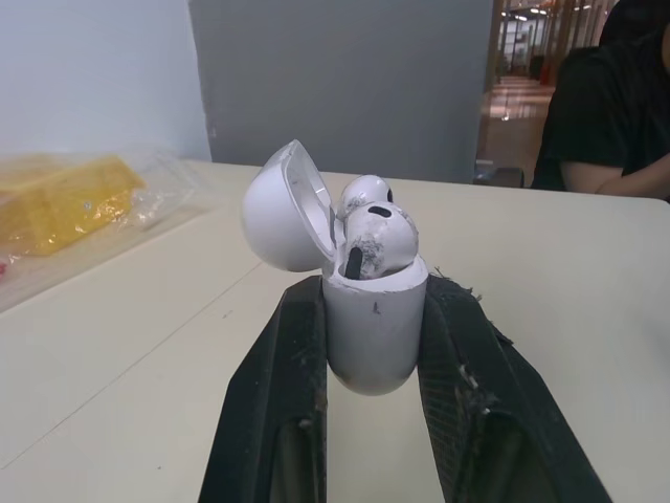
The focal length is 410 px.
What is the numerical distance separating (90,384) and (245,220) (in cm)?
23.2

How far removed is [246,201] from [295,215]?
1.2 centimetres

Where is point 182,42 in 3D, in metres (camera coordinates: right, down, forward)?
(-0.288, -0.394, 0.763)

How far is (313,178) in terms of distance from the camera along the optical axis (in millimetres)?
86

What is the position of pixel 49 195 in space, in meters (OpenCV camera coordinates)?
(-0.299, -0.059, 0.422)

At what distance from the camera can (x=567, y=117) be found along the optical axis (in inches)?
33.76

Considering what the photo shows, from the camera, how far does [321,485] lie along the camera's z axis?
0.064 meters

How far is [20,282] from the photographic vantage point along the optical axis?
361 mm

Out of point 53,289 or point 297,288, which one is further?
point 53,289

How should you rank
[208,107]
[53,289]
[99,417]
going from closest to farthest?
[99,417] → [53,289] → [208,107]

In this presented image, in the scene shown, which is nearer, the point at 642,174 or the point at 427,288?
the point at 427,288

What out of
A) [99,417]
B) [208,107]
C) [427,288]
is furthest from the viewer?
[208,107]

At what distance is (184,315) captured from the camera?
312 millimetres

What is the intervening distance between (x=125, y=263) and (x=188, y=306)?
117 millimetres

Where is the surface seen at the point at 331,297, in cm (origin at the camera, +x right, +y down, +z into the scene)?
(-0.1, 0.8, 7.6)

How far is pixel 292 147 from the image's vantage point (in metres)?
0.087

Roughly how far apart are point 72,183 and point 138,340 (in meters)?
0.254

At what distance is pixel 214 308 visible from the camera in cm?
31.9

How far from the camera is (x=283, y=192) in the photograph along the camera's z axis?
7.4cm

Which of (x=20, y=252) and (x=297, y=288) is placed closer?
(x=297, y=288)

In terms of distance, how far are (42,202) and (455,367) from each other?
18.88 inches

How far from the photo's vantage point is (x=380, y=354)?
0.077 m

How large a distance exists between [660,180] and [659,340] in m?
0.701
